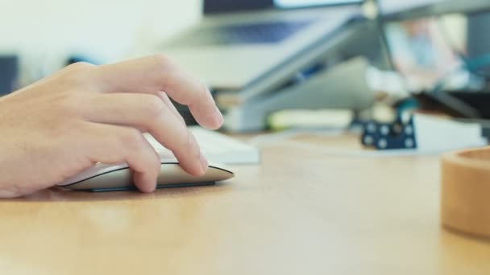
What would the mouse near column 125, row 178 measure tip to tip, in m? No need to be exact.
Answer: It's about 0.11 m long.
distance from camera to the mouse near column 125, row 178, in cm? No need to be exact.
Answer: Somewhere near 64 cm.
